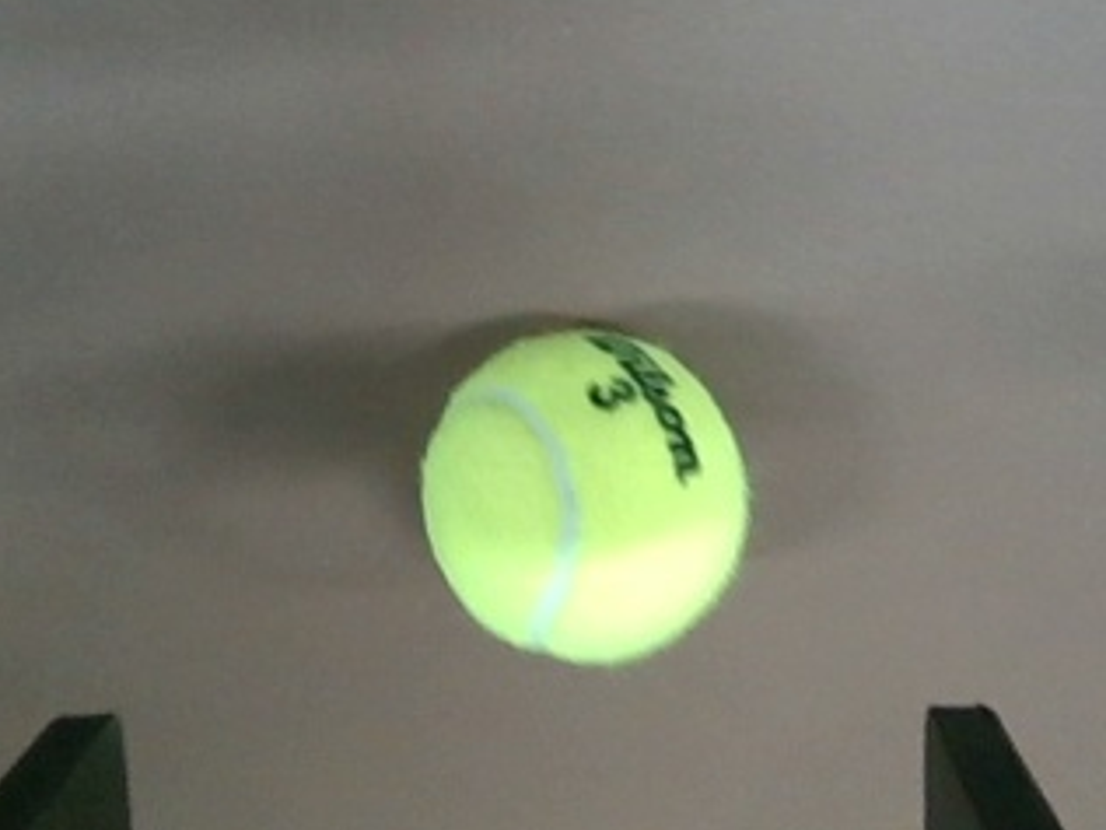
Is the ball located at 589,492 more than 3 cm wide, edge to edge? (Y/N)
Y
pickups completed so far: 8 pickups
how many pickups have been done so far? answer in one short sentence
8 pickups have been done so far.
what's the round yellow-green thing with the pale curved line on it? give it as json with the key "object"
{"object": "tennis ball"}
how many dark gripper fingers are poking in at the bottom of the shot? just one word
two
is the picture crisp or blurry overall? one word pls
blurry
